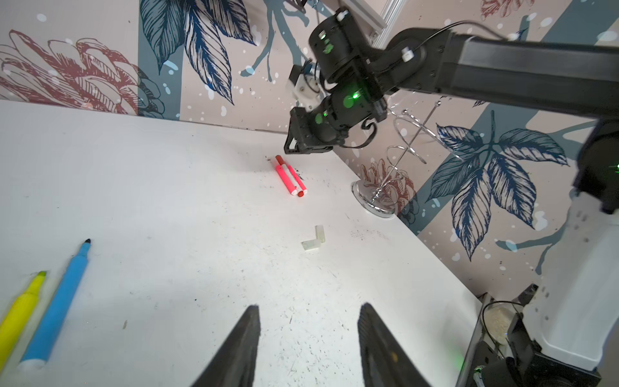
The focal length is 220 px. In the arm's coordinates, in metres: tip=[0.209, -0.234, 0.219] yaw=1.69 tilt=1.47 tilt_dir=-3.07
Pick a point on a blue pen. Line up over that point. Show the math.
Blue pen: at (56, 302)
Going straight down, the gripper lands: below the picture
Error right in the picture: about -0.170 m
Error up in the picture: about 0.070 m
Picture right, in the arm's axes = (cos(yaw), sin(yaw)) = (cos(1.69), sin(1.69)) = (-0.119, 0.993)
Picture up, in the arm's axes = (-sin(yaw), cos(yaw)) = (-0.993, -0.119)
Move = error right * picture right + error up * picture up = -0.170 * (-0.119, 0.993) + 0.070 * (-0.993, -0.119) = (-0.049, -0.177) m
Goal = tip + move = (0.209, -0.234) + (-0.049, -0.177) = (0.160, -0.411) m
Distance to move = sqrt((-0.049)^2 + (-0.177)^2) = 0.184 m
Lined up before moving (within 0.02 m)? 0.184 >= 0.02, so no
